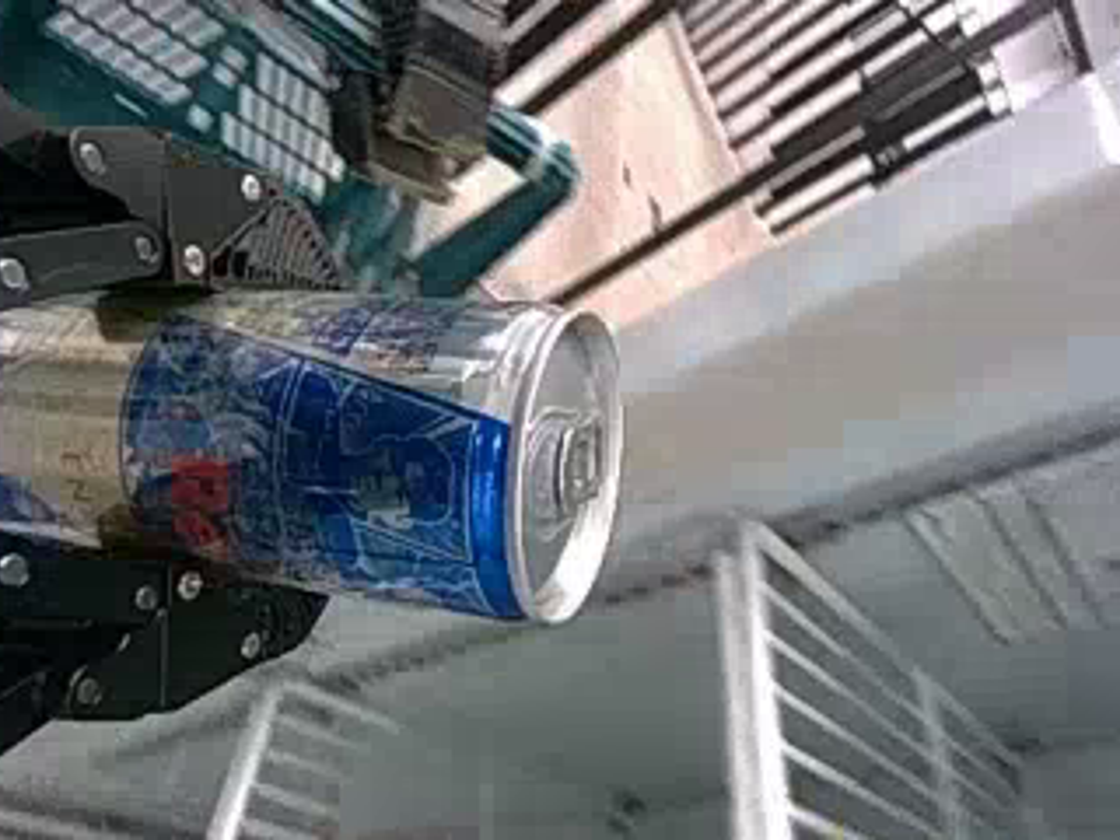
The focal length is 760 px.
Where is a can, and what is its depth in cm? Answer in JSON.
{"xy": [348, 442], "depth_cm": 11.6}
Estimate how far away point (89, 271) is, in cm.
11.1
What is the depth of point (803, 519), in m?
0.274
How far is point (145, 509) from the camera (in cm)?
13.1
